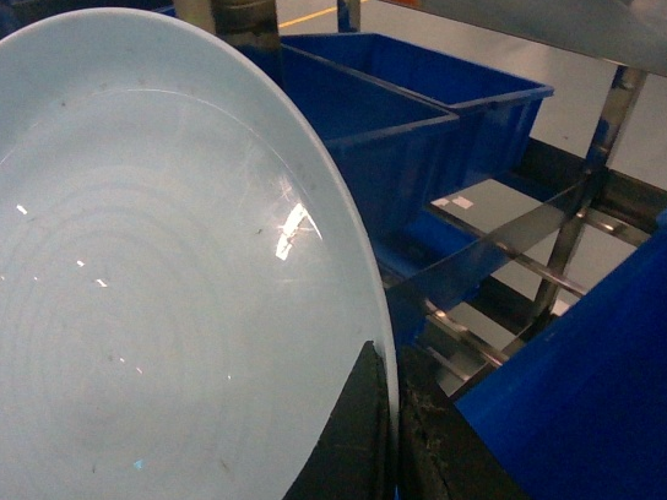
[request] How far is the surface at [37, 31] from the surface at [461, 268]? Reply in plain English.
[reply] I'd say 60.9cm.
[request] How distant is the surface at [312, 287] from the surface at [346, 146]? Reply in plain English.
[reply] About 46.0cm.
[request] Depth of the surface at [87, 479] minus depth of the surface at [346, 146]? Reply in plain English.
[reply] Something like -42.3cm.
